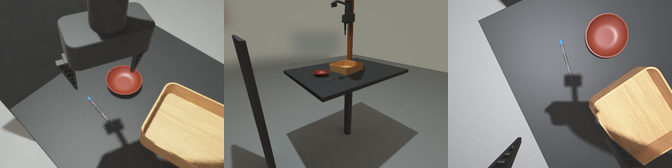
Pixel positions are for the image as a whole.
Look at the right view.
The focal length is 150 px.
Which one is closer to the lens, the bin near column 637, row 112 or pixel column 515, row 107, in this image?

the bin near column 637, row 112

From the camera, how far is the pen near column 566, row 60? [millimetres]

approximately 451 millimetres

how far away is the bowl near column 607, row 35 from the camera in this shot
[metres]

approximately 0.444 metres

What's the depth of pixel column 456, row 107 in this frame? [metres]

approximately 1.422 metres

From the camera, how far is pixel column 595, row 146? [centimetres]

approximately 49.9 centimetres

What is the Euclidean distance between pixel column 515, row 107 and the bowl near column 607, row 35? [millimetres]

approximately 1193 millimetres

